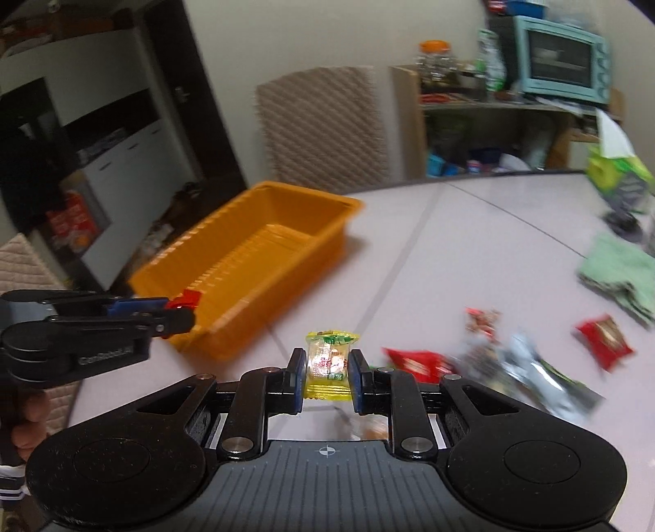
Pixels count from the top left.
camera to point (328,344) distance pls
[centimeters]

The depth is 14.0 cm.

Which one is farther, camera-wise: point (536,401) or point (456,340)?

Point (456,340).

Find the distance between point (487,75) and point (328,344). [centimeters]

About 121.1 cm, straight-line.

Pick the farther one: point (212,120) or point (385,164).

It's point (212,120).

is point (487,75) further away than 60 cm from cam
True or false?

true

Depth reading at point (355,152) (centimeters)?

Point (355,152) sits about 102.3 cm away.

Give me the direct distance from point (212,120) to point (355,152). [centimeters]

Best guess: 221.9 cm.

